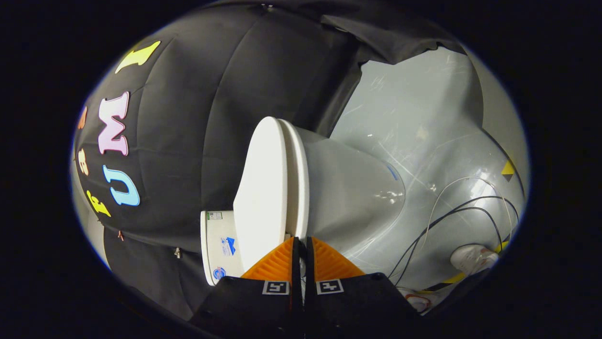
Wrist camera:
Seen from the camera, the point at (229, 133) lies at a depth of 62 cm.
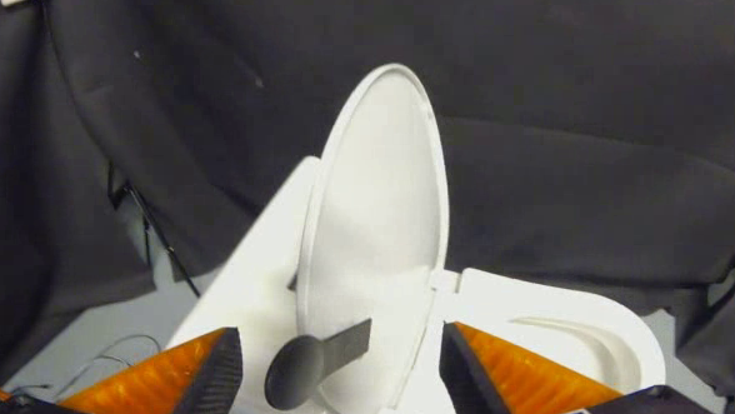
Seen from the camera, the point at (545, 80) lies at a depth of 62 cm.
